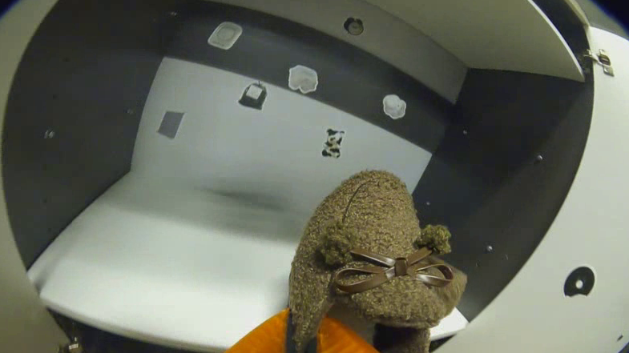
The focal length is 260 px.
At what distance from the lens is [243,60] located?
0.32 metres

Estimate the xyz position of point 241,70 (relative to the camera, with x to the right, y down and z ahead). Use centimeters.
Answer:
(-10.1, -17.3, 32.6)

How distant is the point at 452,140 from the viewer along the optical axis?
43.4 centimetres

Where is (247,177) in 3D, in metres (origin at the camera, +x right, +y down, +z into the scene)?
(-0.104, 0.000, 0.387)

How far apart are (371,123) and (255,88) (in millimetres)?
190

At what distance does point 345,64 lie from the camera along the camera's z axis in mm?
355

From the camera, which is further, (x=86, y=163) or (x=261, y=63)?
(x=261, y=63)

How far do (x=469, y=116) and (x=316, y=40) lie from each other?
31.2cm

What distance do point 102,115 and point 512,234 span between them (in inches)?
20.97

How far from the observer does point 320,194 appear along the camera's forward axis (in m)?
0.42

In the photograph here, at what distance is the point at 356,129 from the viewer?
1.308 ft

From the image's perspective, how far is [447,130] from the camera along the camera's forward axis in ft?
1.44

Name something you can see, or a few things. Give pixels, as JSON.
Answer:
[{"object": "fuzzy brown bow-trimmed shoe", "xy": [371, 253]}]

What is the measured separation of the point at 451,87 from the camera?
1.323 feet

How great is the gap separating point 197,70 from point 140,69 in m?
0.09

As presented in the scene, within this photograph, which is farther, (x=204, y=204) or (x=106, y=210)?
(x=204, y=204)

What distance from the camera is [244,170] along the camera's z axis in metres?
0.38

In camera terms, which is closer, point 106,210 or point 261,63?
point 106,210
